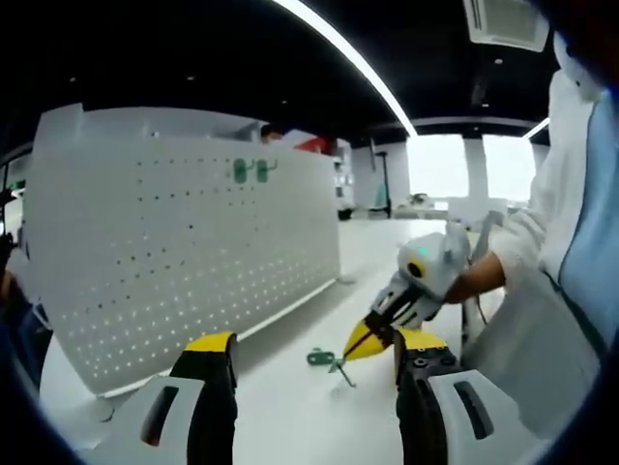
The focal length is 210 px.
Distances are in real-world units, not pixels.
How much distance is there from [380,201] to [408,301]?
212.6 centimetres

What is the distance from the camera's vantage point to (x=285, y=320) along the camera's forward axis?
0.426m

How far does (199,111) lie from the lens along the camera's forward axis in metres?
2.250

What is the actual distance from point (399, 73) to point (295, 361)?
3532mm

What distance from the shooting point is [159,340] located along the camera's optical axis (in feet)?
0.739

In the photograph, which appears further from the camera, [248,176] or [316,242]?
[316,242]

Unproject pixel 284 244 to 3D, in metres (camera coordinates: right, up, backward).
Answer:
(-0.059, -0.016, -0.443)

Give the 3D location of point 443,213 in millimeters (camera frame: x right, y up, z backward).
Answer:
(2138, 382, -2847)

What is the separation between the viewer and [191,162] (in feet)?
0.873

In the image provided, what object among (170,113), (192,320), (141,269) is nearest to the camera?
(141,269)

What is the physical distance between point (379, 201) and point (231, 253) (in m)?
2.112

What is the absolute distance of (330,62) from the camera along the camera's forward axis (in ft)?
6.626

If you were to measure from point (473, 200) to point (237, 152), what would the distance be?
17.499ft

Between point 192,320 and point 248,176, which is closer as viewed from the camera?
point 192,320

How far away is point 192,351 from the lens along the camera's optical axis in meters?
0.071

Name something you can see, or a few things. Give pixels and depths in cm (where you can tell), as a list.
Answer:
- white table (290, 417)
- white pegboard plate (184, 252): 27.1 cm
- metal wire (324, 359)

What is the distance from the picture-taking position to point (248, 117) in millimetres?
2917

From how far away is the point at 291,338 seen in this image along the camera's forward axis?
1.178 ft
